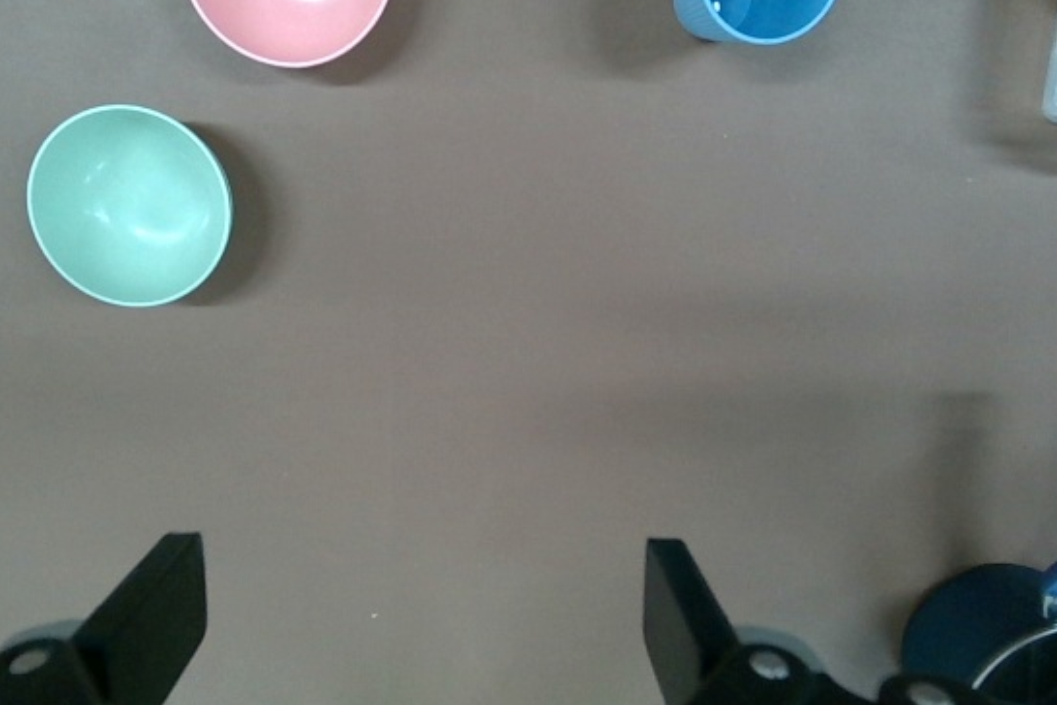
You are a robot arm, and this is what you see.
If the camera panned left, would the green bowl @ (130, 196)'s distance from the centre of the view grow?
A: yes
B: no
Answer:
B
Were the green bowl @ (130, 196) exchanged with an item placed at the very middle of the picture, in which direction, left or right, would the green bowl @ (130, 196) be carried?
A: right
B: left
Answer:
A
